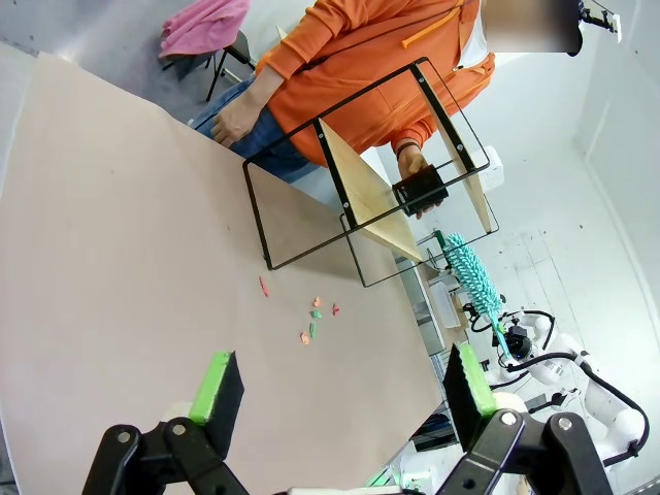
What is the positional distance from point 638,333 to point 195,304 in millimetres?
3945

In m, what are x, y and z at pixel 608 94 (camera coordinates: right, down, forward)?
(2.456, -1.555, 2.470)

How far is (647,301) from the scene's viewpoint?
2.791 meters

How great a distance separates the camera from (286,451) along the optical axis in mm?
420

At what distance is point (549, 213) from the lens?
3645mm

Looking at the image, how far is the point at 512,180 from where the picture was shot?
3.988 m

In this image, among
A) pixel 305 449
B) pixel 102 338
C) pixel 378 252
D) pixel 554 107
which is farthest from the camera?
pixel 554 107

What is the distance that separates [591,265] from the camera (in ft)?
10.636

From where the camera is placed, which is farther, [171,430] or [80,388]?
[80,388]

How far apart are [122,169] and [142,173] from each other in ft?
0.108

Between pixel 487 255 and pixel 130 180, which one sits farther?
pixel 487 255

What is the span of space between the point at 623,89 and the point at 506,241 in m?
2.123

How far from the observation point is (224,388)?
0.117m

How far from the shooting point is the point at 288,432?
0.442m

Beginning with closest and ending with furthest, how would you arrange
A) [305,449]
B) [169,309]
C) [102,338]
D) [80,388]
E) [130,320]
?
[80,388]
[102,338]
[130,320]
[169,309]
[305,449]

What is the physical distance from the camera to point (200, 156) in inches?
21.28

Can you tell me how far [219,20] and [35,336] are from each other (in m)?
2.141

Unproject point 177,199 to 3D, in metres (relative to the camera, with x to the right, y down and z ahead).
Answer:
(-0.210, -0.088, 0.454)

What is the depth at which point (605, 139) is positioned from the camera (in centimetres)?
287.7

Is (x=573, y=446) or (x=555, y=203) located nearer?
(x=573, y=446)

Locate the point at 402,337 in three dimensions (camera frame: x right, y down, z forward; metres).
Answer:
(0.190, 0.208, 1.058)

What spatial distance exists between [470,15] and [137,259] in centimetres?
77.6

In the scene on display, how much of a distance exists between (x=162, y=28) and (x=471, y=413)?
2932mm
